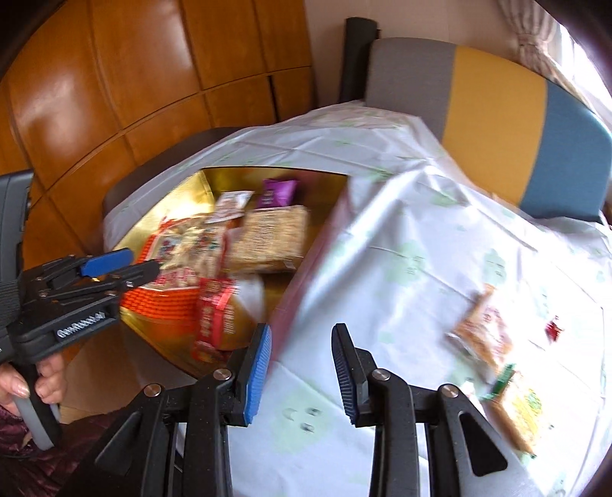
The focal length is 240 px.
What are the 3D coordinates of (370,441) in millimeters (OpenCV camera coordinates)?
(55, 136, 140)

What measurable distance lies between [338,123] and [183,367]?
0.699 meters

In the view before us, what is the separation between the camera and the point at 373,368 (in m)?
0.080

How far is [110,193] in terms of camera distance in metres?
0.587

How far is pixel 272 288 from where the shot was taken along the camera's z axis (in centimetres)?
23.2

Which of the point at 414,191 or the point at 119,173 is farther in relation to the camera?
the point at 119,173

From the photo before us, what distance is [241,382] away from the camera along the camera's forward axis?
7.3 centimetres

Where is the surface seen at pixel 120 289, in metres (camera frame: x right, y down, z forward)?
(-0.122, 0.015, 0.125)

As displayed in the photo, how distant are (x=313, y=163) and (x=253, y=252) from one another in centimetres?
27.4

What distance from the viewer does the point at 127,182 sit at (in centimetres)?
59.7

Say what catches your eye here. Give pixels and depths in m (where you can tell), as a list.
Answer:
- small red scrap (555, 327)
- orange snack packet (482, 329): 0.167 m
- yellow-green packet (516, 409)
- tin (184, 191): 0.356 m

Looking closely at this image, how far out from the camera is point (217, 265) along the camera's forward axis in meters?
0.256

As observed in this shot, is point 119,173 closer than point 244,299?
No

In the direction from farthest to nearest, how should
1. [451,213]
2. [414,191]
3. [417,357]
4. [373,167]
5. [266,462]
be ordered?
[373,167] > [414,191] > [451,213] > [417,357] > [266,462]

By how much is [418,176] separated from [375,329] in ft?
0.921

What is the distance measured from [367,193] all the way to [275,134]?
0.384m

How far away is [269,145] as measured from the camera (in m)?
0.511

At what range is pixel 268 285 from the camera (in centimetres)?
23.3
